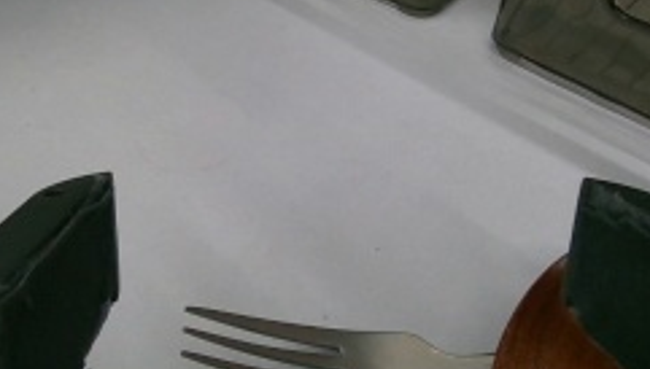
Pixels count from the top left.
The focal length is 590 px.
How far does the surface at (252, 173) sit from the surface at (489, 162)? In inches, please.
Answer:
roughly 2.9 inches
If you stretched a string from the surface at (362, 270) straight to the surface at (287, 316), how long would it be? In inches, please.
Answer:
roughly 0.9 inches
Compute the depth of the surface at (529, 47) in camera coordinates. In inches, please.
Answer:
roughly 8.2 inches
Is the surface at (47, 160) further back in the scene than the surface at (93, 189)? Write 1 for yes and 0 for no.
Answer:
1
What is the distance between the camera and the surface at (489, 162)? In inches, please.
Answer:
roughly 7.3 inches
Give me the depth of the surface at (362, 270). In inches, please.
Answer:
roughly 6.3 inches
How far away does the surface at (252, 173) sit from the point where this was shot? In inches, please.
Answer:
roughly 7.2 inches
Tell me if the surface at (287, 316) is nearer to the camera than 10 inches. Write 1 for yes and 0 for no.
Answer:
1
